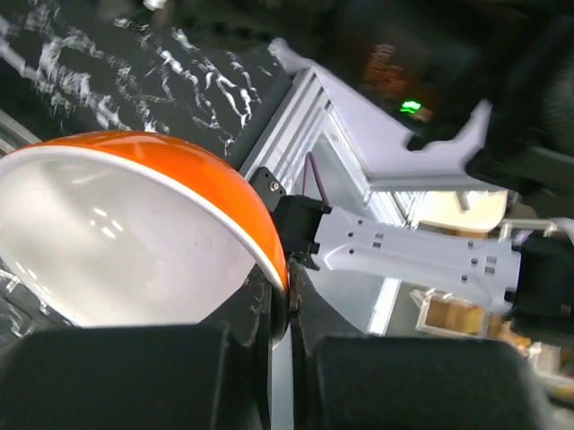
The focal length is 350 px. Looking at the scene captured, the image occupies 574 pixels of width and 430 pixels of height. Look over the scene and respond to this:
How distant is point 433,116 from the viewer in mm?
128

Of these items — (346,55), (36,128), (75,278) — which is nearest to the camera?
(346,55)

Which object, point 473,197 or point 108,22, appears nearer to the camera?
point 108,22

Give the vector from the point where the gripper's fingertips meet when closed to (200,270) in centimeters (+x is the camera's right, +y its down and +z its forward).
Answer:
(-4.0, 0.6, 1.6)

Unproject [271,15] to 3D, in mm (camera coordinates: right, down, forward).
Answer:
(-7, -83, 142)

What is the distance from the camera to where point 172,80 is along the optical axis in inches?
16.34

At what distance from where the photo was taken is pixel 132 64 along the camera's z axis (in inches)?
14.86

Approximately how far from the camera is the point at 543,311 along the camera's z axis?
0.294 meters

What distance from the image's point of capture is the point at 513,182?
0.132 meters

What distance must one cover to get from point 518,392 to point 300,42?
14.1 cm

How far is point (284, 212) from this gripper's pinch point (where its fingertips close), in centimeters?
26.4

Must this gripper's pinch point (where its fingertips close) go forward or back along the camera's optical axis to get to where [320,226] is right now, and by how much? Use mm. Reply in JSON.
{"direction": "forward", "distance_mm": 240}

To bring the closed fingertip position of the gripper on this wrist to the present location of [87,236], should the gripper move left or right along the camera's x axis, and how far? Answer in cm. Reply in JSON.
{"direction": "left", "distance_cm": 8.8}

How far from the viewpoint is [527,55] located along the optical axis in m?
0.112

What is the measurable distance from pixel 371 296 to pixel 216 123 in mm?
561

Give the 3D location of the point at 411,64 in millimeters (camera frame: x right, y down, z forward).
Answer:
(43, -53, 120)

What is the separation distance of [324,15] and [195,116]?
1.128ft

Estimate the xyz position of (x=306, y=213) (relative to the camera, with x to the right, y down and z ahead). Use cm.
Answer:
(2.1, -0.5, 40.3)

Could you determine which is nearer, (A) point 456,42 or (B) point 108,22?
(A) point 456,42

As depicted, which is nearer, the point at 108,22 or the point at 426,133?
the point at 426,133

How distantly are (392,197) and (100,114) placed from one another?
68.9cm

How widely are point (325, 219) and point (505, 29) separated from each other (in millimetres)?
292

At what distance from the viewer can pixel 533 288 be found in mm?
303

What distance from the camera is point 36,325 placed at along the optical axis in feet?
0.110

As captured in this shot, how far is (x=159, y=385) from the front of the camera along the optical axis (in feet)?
0.124

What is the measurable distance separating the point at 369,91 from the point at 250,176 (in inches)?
15.36

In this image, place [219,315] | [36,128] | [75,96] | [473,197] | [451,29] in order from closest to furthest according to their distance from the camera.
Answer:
[219,315], [451,29], [36,128], [75,96], [473,197]
